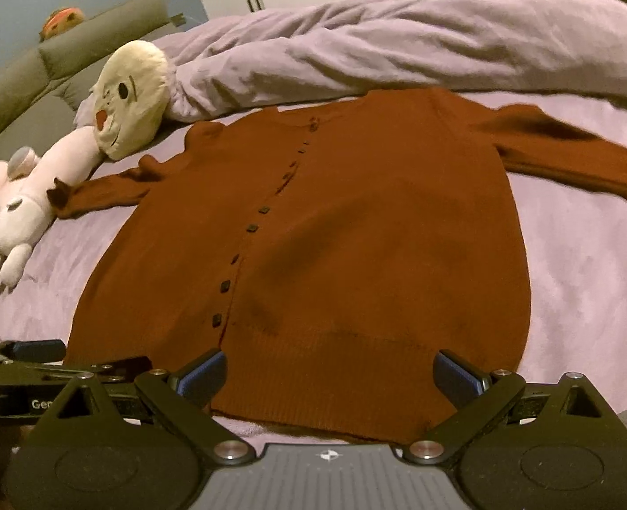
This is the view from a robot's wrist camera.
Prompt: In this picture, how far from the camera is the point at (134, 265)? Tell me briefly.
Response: The point at (134, 265) sits 34.7 centimeters from the camera.

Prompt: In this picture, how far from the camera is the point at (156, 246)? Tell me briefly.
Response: The point at (156, 246) sits 35.9 centimeters from the camera.

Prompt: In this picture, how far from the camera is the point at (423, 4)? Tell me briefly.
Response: The point at (423, 4) sits 46.0 centimeters from the camera.

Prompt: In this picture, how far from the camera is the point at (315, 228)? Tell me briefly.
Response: The point at (315, 228) sits 28.0 centimeters from the camera.

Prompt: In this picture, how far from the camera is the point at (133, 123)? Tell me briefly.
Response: The point at (133, 123) sits 61.7 centimeters from the camera.

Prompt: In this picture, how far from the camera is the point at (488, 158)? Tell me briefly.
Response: The point at (488, 158) sits 29.2 centimeters from the camera.

